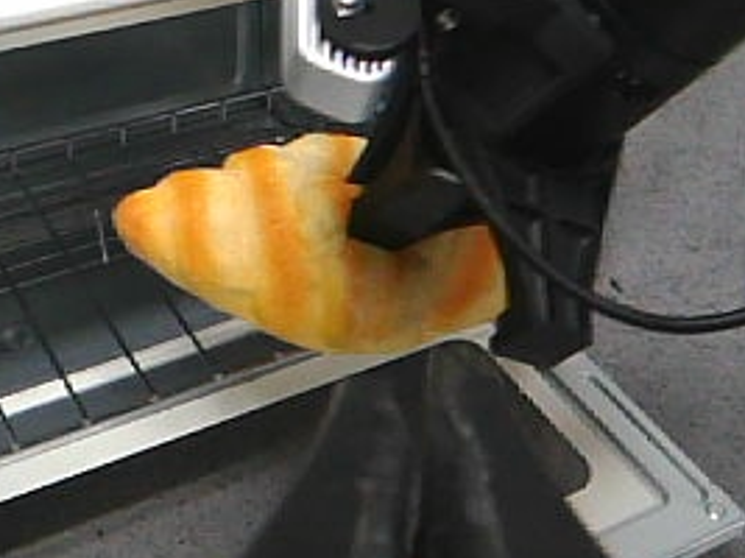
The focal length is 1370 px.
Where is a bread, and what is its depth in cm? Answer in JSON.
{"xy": [249, 232], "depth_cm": 43.1}
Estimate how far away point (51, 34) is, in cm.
42.7
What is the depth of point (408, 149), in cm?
37.4
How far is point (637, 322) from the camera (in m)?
0.357
